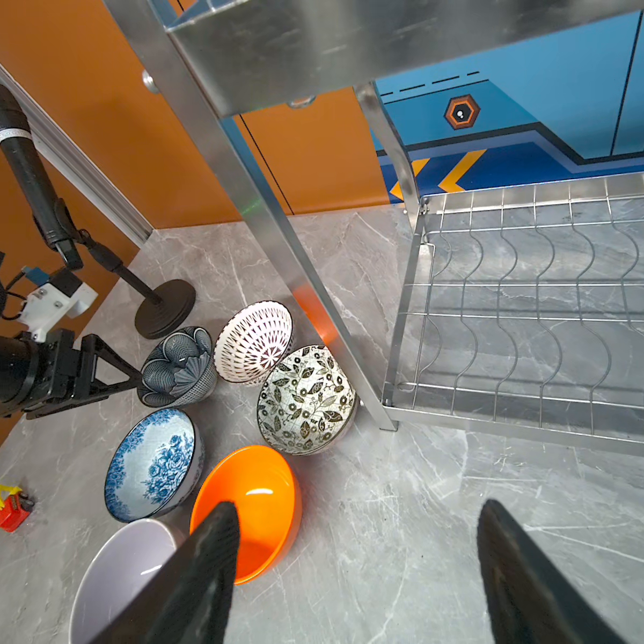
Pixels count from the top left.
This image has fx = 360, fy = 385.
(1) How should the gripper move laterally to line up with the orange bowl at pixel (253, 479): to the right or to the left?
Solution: left
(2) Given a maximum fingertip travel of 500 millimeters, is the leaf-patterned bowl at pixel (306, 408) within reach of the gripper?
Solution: yes
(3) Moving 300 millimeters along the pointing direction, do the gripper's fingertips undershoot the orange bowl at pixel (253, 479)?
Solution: no
